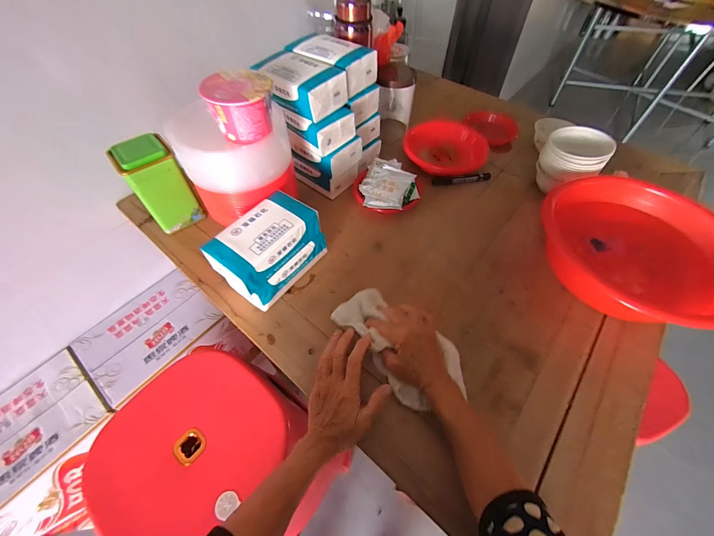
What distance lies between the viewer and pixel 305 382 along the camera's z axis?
1.415 feet

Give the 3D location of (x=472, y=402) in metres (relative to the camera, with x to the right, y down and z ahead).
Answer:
(0.156, 0.181, 0.412)

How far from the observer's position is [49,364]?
2.354 feet

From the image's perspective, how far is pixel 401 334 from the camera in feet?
1.391

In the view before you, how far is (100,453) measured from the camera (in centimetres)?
47.0

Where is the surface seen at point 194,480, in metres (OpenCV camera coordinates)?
(-0.250, 0.327, 0.468)

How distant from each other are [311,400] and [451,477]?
193 mm

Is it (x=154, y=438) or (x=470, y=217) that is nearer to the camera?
(x=154, y=438)

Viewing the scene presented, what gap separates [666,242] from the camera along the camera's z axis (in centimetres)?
53.3

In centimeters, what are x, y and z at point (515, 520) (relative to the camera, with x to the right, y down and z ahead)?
(14.4, 22.9, 27.6)

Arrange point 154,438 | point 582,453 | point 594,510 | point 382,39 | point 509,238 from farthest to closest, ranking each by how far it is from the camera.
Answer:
1. point 382,39
2. point 509,238
3. point 154,438
4. point 582,453
5. point 594,510

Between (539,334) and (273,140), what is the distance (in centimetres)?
51.2

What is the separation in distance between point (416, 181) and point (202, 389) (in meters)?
0.573

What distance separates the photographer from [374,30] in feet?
2.132

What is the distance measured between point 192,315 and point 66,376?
11.55 inches

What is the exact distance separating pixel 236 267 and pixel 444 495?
381 mm

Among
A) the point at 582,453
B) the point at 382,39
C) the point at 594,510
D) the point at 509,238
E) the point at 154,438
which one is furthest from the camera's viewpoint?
the point at 382,39

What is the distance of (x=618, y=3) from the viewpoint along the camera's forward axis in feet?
5.757

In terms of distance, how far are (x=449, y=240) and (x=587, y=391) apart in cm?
31.1

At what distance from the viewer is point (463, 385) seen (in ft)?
1.399

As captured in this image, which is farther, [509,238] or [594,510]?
[509,238]

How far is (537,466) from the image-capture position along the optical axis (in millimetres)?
376

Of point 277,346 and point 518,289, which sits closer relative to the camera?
point 277,346
